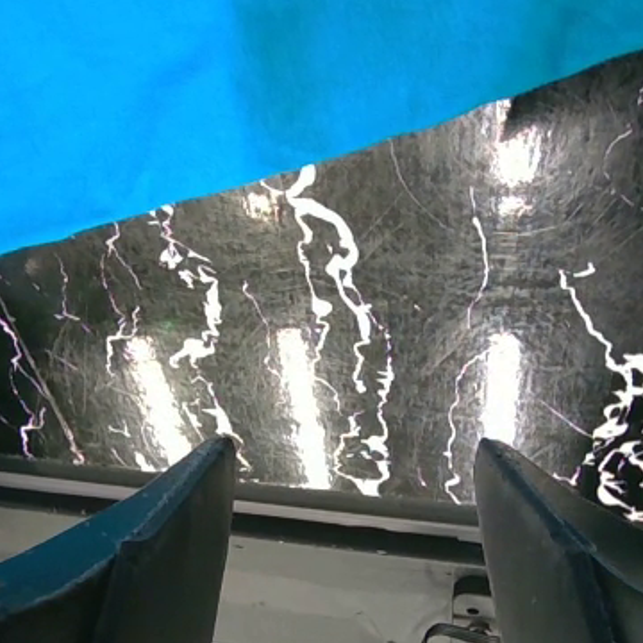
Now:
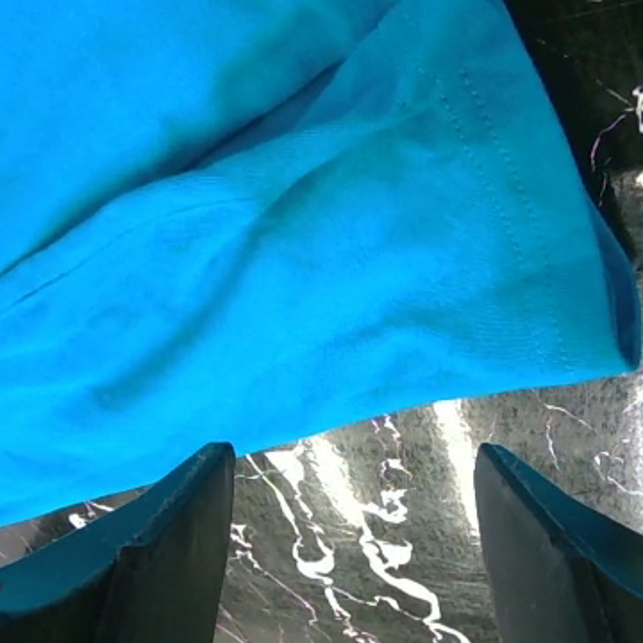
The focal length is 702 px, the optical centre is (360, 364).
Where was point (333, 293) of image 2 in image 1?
out of view
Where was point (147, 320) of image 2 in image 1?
out of view
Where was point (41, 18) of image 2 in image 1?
out of view
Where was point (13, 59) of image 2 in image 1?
out of view
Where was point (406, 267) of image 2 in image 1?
out of view
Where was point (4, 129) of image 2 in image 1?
out of view
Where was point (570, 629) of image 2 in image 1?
on the gripper
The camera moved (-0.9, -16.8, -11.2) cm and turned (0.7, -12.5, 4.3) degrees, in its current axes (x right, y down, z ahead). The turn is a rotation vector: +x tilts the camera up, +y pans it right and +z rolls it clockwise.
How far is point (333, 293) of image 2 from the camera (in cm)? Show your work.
Match in image 1: out of view, so can't triangulate
Estimated depth ≈ 19.5 cm
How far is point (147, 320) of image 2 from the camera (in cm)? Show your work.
Match in image 1: out of view, so can't triangulate
Estimated depth ≈ 22.6 cm
